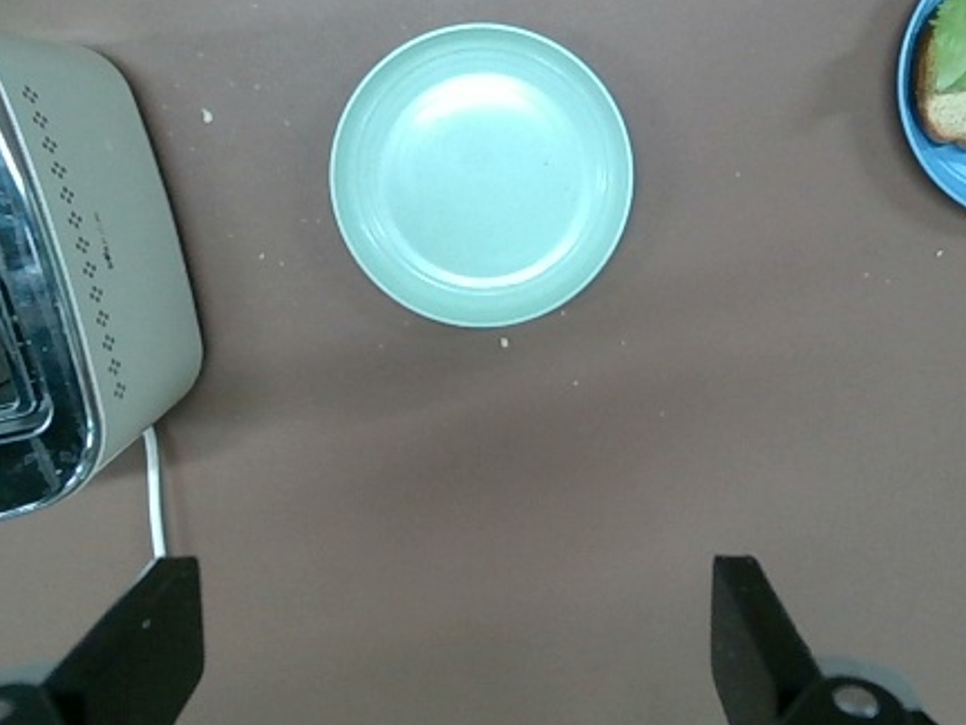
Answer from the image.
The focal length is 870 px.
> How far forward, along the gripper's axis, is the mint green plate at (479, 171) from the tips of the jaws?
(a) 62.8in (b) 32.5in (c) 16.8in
c
